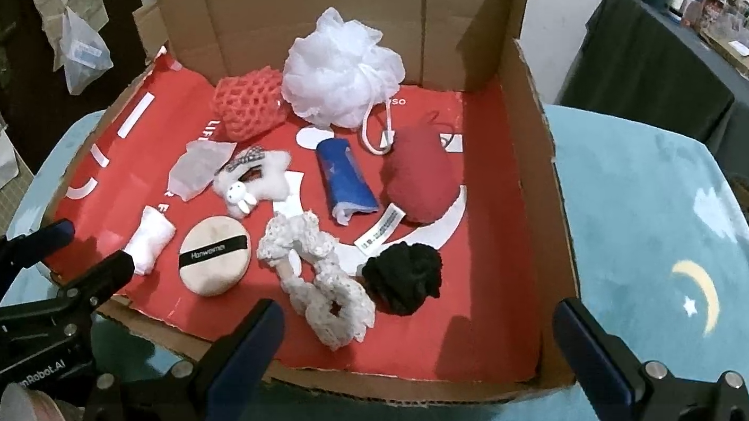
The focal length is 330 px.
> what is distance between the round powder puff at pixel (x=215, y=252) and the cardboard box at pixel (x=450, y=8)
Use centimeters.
About 25.2 centimetres
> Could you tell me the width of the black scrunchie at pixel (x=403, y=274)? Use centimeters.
About 3.7 centimetres
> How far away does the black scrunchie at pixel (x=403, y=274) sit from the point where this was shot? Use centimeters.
About 15.2 centimetres
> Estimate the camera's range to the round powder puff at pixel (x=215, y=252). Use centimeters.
About 17.3 centimetres
